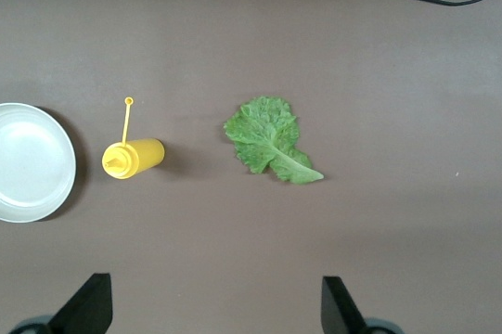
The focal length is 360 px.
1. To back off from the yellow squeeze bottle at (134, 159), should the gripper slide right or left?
right
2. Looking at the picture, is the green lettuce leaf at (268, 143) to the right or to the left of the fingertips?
right
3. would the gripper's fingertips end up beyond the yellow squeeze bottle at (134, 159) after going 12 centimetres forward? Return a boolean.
false
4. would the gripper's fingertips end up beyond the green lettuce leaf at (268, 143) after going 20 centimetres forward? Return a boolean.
false
